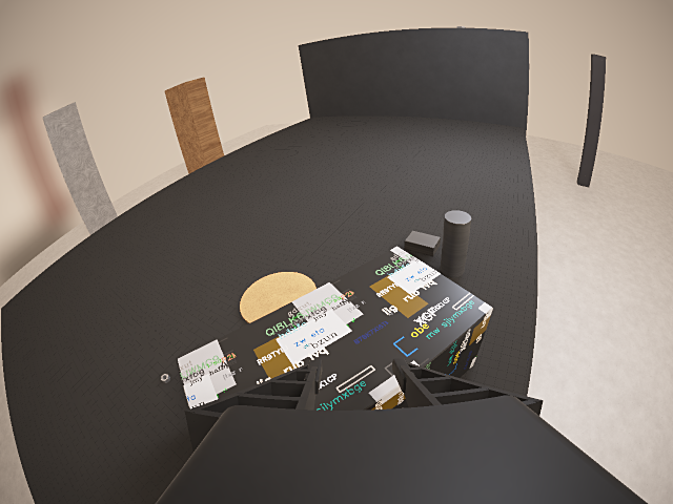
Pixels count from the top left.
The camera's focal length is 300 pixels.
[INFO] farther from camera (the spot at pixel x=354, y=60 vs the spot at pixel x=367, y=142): the spot at pixel x=354, y=60
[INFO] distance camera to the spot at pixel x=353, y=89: 127.2 centimetres
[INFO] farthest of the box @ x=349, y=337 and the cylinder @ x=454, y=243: the cylinder
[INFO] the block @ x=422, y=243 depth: 41.5 centimetres
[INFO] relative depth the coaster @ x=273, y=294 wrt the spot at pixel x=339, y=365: 19.1 centimetres
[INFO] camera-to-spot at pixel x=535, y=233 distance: 42.0 centimetres
